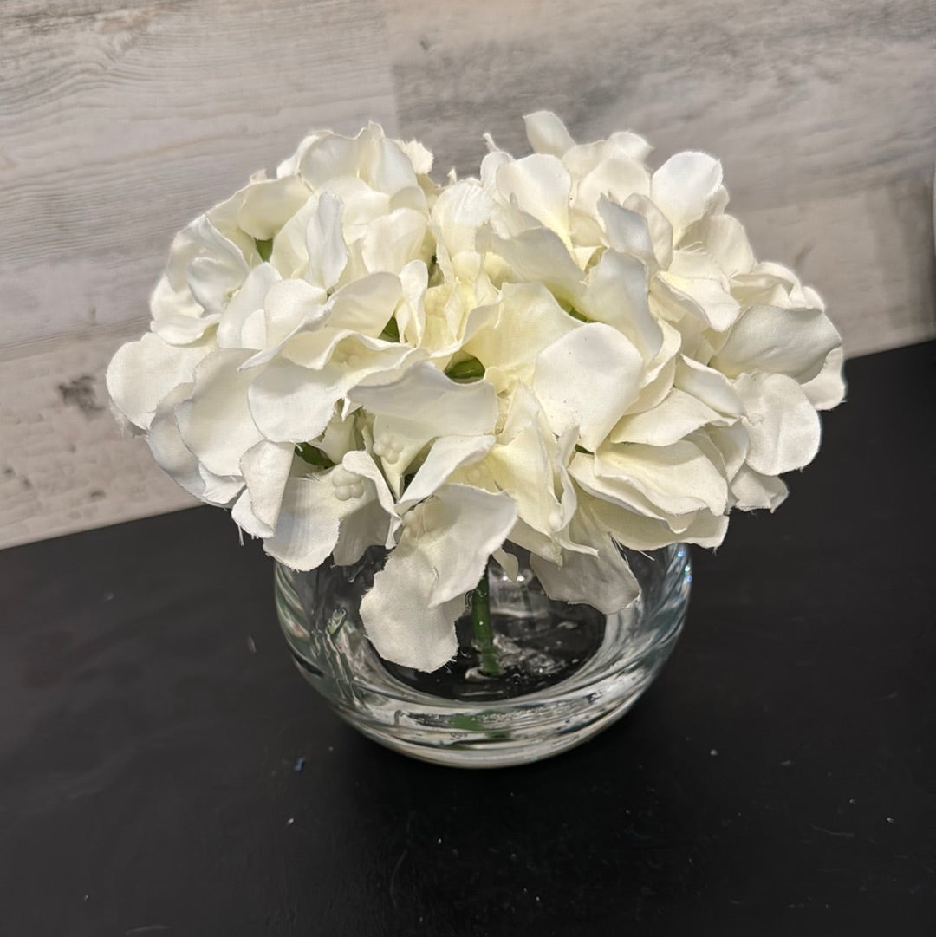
[request] So how far away from us is the flower stem at pixel 484,627 in this picture?
a) 17.0 centimetres b) 26.7 centimetres c) 41.8 centimetres
[reply] c
[request] wondering how long the floral arrangement at pixel 477,366 is
a) 11.4 centimetres b) 16.2 centimetres c) 8.0 centimetres
[reply] b
[request] Planning a pinch grasp on the flower stem at pixel 484,627: how wide is it?
[reply] 0.5 centimetres
[request] what is distance of the floral arrangement at pixel 477,366 to the camera
a) 35.2 centimetres b) 16.1 centimetres
[reply] a
